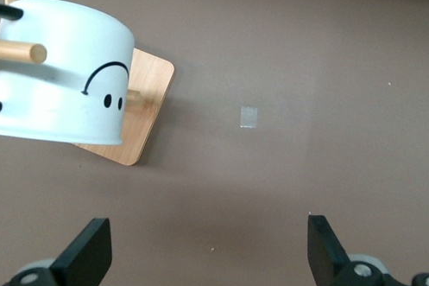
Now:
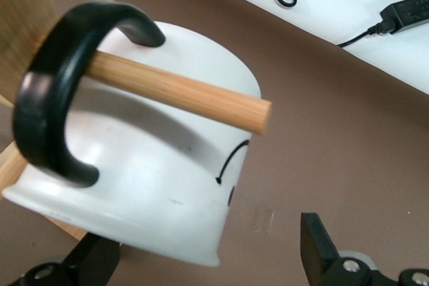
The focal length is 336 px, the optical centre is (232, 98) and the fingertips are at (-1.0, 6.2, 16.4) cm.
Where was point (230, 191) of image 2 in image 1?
[103, 98]
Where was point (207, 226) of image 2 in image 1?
[84, 121]
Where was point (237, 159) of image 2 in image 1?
[103, 76]
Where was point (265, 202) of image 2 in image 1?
[248, 101]
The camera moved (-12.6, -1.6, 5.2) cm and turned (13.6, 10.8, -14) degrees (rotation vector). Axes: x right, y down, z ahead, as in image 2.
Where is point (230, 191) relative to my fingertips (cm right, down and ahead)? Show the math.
Same point in image 1: (103, 98)
Lens distortion: small
With the camera's turn undone = (103, 98) rotated by (-13.6, -10.8, 14) degrees = (15, 139)
Parallax in x = 15 - 230 = -215 px
Pixels from centre = 15 - 232 = -217 px
Depth = (focal length * move right - pixels from centre * move ahead) / parallax = (336 * (-12.6) - (-217) * 5.2) / (-215) = (-4233.6 - (-1128.4)) / (-215) = -3105.2 / (-215) = 14.4 cm
Right of the camera = (x - centre x) * depth / focal length = (230 - 232) * 14.4 / 336 = -0.1 cm
Down from the camera = (y - centre y) * depth / focal length = (191 - 98) * 14.4 / 336 = 4.0 cm
From the fingertips = (right, down, depth) - fingertips = (-0.1, 4.0, 14.4) - (-1.0, 6.2, 16.4) = (0.9, -2.2, -2.0) cm
Between the fingers? no
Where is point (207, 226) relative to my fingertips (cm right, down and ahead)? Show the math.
Same point in image 1: (84, 121)
Lens distortion: small
With the camera's turn undone = (84, 121) rotated by (-13.6, -10.8, 14) degrees = (-18, 159)
Parallax in x = -18 - 207 = -225 px
Pixels from centre = -18 - 232 = -250 px
Depth = (focal length * move right - pixels from centre * move ahead) / parallax = (336 * (-12.6) - (-250) * 5.2) / (-225) = (-4233.6 - (-1300)) / (-225) = -2933.6 / (-225) = 13.0 cm
Right of the camera = (x - centre x) * depth / focal length = (207 - 232) * 13.0 / 336 = -1.0 cm
Down from the camera = (y - centre y) * depth / focal length = (226 - 98) * 13.0 / 336 = 5.0 cm
From the fingertips = (right, down, depth) - fingertips = (-1.0, 5.0, 13.0) - (-1.0, 6.2, 16.4) = (0.0, -1.2, -3.4) cm
Between the fingers? maybe
